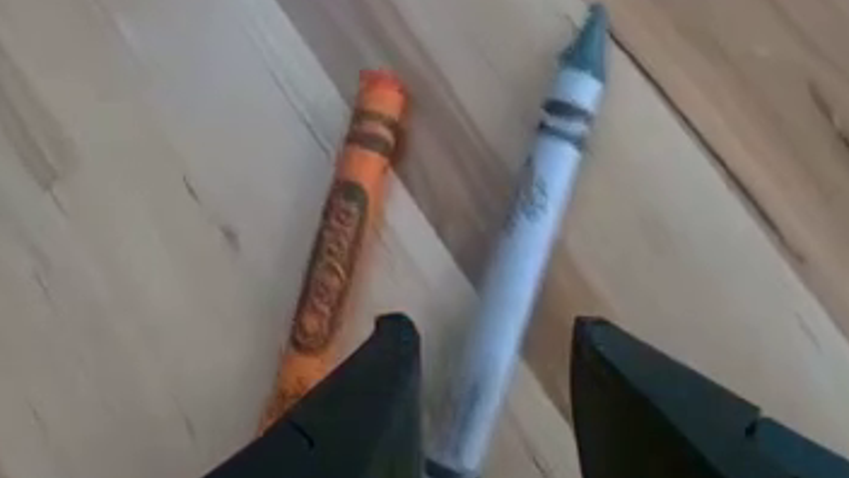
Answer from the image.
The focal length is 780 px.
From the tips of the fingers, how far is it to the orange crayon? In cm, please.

3.7 centimetres.

